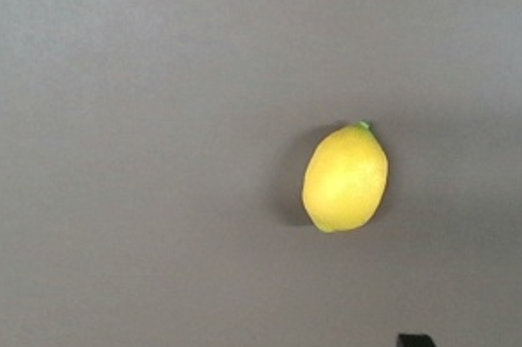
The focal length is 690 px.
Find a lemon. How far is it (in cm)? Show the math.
Pixel: (344, 180)
Edge pixels: (304, 200), (387, 159)
Apparent size = √((387 - 304)² + (200 - 159)²) = 93 px
Real size ≈ 7.4 cm
Distance from the camera = focal length · real size / apparent size = 690 · 7.4 / 93 = 54.9 cm
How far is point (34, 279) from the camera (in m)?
0.593
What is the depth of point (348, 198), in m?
0.534
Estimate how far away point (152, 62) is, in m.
0.581
